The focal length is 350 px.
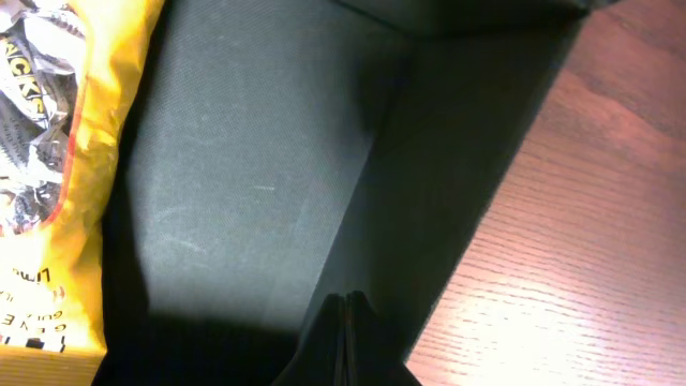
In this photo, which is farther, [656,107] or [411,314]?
[656,107]

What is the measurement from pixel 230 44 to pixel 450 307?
16.4 cm

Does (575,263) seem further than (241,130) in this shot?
Yes

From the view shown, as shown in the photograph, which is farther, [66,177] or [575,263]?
[575,263]

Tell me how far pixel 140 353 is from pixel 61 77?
0.410ft

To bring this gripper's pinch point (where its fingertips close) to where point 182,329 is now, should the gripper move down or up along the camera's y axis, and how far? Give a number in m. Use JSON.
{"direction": "down", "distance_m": 0.028}

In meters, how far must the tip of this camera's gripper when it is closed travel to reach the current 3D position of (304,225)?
0.060

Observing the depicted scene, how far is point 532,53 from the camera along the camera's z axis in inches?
2.73

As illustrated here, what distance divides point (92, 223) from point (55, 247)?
1.3 cm

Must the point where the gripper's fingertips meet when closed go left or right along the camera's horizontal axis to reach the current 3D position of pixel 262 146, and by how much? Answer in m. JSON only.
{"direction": "left", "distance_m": 0.030}

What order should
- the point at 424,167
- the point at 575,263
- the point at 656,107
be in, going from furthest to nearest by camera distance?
the point at 575,263 → the point at 656,107 → the point at 424,167

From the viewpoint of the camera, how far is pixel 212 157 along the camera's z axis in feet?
0.437

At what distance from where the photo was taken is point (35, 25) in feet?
0.290

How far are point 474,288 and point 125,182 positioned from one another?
172 mm

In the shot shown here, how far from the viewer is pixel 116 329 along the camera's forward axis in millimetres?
151

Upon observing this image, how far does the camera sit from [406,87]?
0.421 ft

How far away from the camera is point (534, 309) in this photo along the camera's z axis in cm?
19.9

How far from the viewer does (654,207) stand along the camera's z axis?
0.188m

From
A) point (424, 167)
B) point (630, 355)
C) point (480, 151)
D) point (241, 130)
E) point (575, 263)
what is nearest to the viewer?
point (480, 151)

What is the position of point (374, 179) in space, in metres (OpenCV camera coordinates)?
(0.013, -0.004, 0.132)

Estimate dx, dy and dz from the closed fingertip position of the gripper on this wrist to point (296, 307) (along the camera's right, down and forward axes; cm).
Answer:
(-2.0, 2.0, 6.9)

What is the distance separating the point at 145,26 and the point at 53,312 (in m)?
0.094

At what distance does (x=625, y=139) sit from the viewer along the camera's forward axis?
0.168 metres

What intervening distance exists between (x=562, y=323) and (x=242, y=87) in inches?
8.73

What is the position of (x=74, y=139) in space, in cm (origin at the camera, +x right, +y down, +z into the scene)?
(-7.3, -1.4, 9.5)

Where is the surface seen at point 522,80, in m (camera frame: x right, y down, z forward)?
(0.037, -0.023, 0.071)

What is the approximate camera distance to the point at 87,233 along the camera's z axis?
0.111 m
